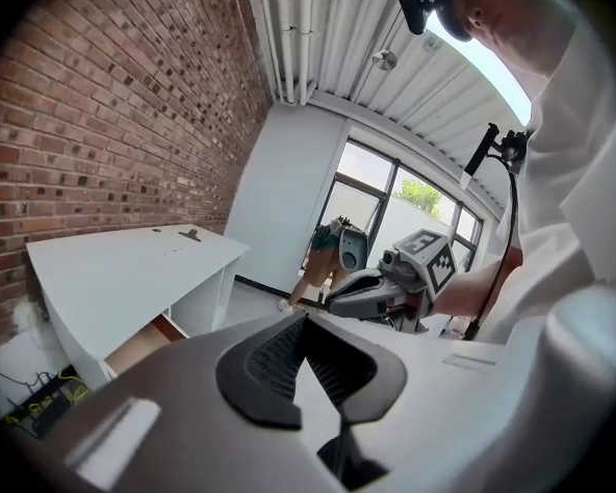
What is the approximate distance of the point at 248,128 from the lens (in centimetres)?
144.4

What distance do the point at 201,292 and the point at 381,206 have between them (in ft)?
8.257

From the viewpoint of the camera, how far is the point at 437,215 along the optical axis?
2412 millimetres

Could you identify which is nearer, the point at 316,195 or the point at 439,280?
the point at 439,280

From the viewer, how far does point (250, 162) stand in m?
1.850

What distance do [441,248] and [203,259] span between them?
91.2 centimetres

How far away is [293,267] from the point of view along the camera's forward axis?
7.032ft

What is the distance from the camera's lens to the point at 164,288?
40.5 centimetres

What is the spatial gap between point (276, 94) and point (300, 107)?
381mm

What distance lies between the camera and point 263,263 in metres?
2.117

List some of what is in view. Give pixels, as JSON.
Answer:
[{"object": "desk", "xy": [127, 264]}]

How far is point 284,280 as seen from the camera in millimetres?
2173

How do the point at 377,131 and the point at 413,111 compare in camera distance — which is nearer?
the point at 413,111

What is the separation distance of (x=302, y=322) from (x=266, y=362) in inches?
1.42

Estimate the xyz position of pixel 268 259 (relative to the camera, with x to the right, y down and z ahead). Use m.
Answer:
(-0.533, 0.181, 2.109)

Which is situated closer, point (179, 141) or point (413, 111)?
point (179, 141)

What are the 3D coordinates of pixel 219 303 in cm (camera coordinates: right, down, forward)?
(-80.3, 52.4, 127.6)

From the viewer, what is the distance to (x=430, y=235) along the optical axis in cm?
19.8
